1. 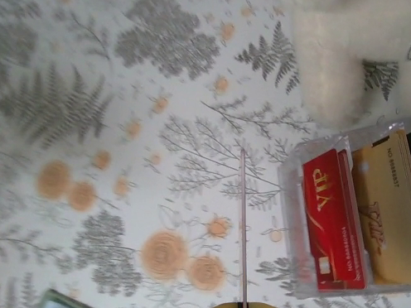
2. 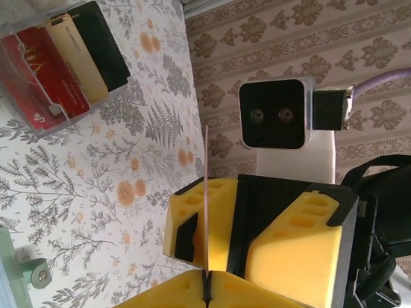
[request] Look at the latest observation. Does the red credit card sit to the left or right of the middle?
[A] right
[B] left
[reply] [B]
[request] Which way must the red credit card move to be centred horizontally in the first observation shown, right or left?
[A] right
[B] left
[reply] [B]
